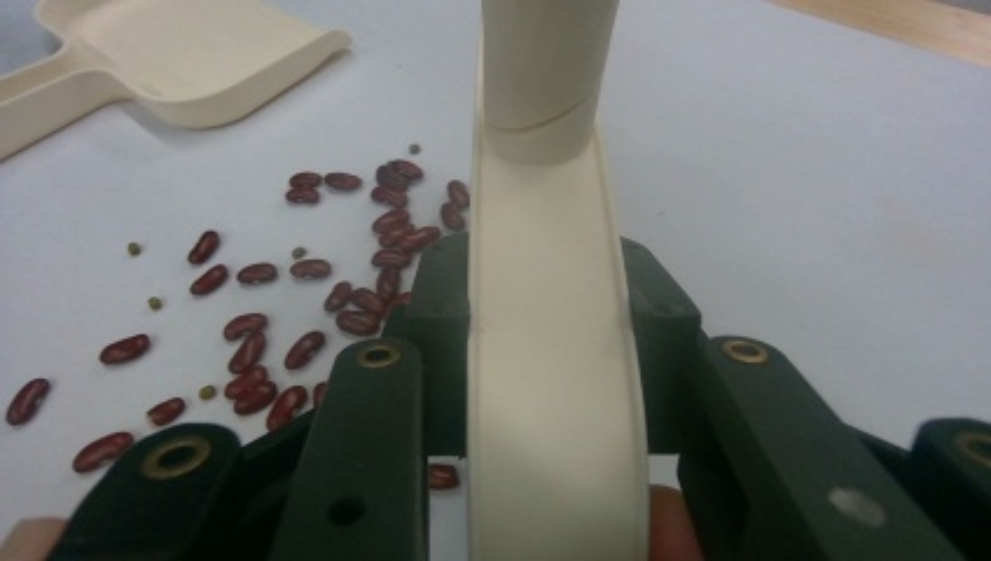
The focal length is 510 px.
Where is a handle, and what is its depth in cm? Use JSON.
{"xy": [59, 87], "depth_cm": 24.4}
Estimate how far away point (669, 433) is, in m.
0.081
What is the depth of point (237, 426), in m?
0.162
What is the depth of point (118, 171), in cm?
23.6
